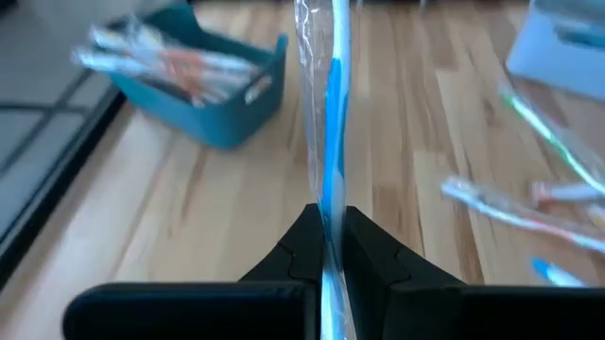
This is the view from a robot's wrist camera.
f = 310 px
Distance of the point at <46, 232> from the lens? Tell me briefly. The range from the camera to the point at <46, 232> is 11.6 in.
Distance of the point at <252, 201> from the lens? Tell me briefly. The range from the camera to the point at <252, 201> is 11.9 in.
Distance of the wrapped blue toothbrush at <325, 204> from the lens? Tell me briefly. The range from the camera to the wrapped blue toothbrush at <325, 204> is 3.8 in.
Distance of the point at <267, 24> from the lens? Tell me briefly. The range from the camera to the point at <267, 24> is 20.0 in.
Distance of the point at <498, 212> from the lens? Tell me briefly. The range from the camera to the point at <498, 212> is 10.9 in.
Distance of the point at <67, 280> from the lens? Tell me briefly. The range from the camera to the point at <67, 280> is 10.4 in.
